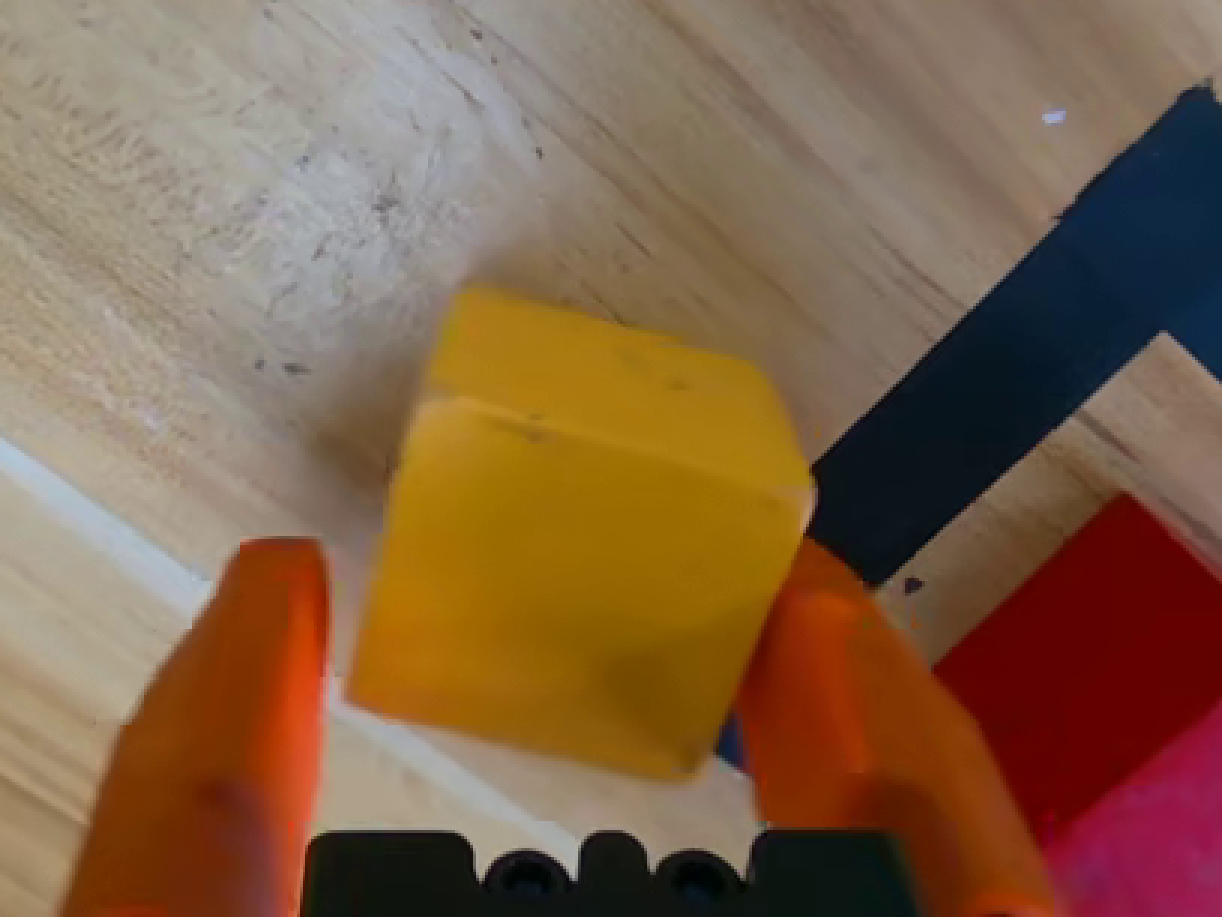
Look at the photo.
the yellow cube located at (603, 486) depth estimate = 0.11 metres
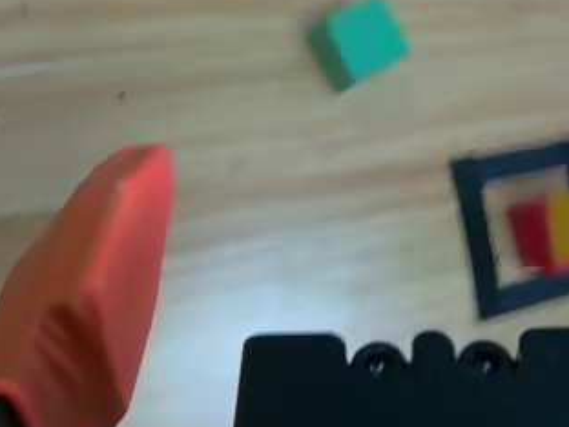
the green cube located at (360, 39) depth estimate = 0.40 metres
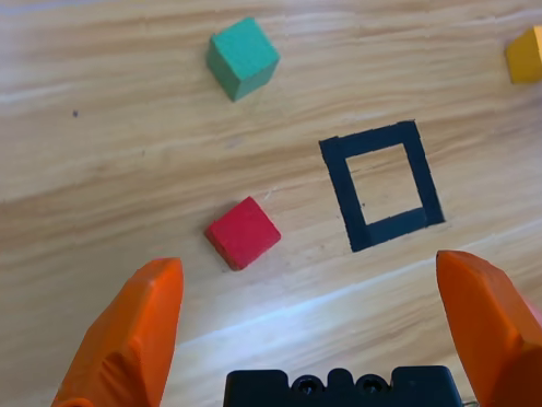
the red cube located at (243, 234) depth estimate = 0.31 metres
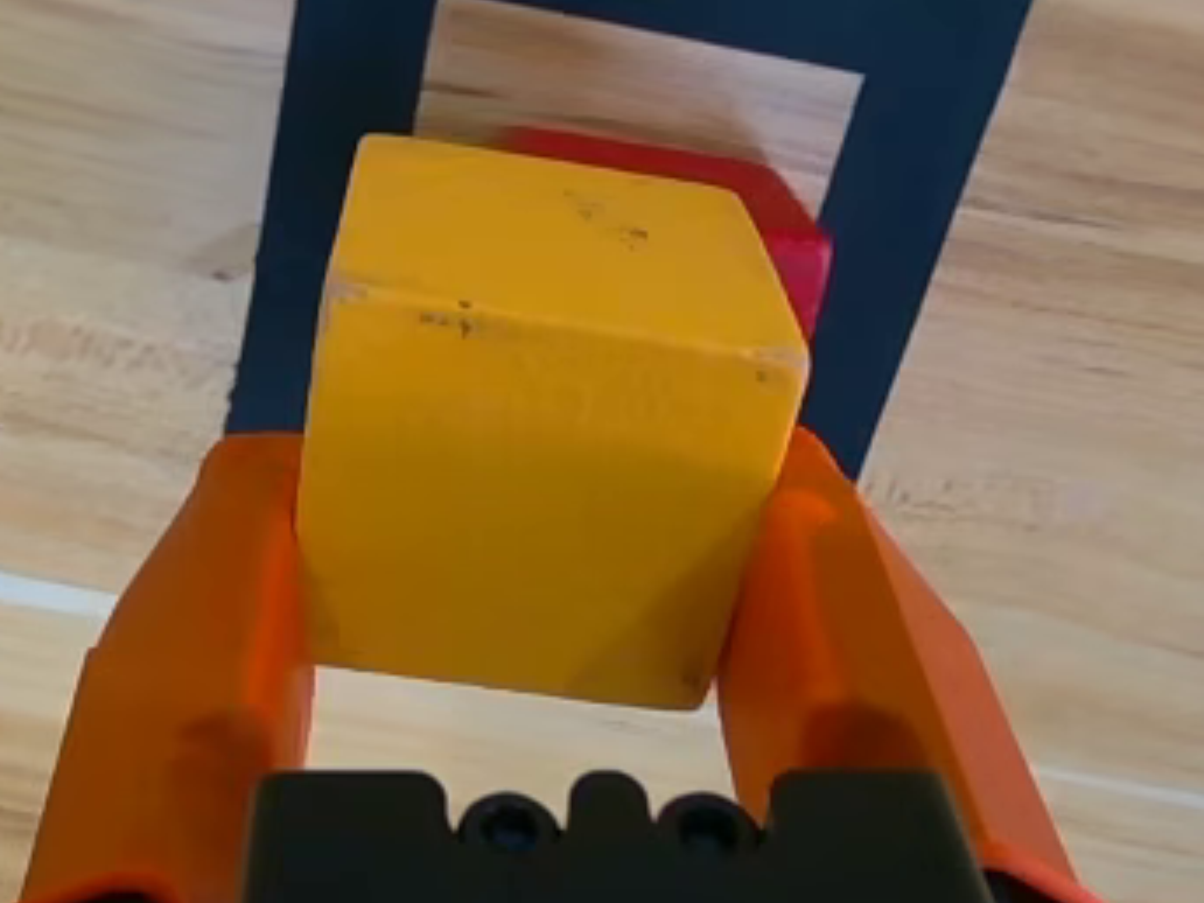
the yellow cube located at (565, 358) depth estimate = 0.11 metres
